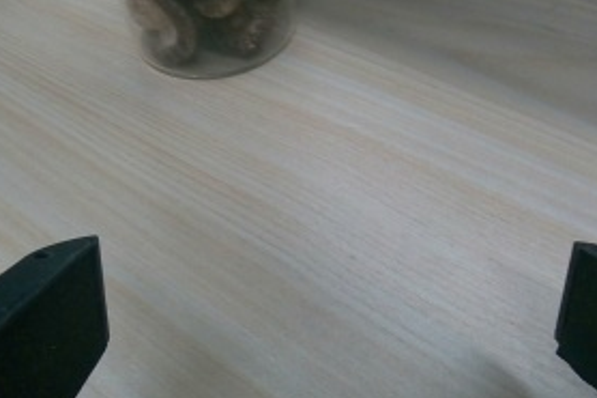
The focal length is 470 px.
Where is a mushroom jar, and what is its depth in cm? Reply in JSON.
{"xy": [207, 9], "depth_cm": 15.2}
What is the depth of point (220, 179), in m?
0.144
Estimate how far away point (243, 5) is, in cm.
15.5
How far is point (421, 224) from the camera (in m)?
0.130
